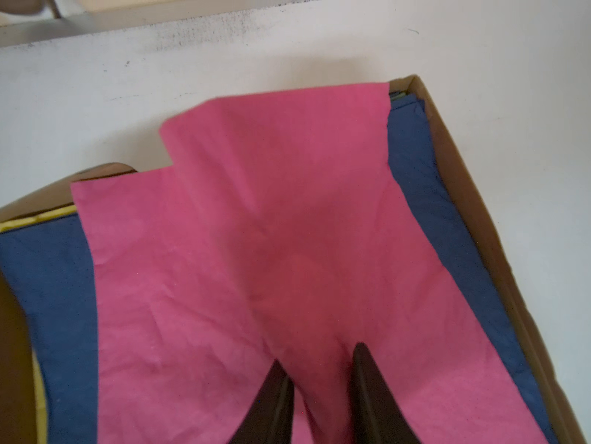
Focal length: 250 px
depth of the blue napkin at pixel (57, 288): 4 in.
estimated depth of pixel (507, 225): 6 in.
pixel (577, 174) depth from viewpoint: 6 in.
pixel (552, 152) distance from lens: 7 in.
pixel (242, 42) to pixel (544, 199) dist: 10 in.
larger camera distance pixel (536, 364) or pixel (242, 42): Pixel (242, 42).
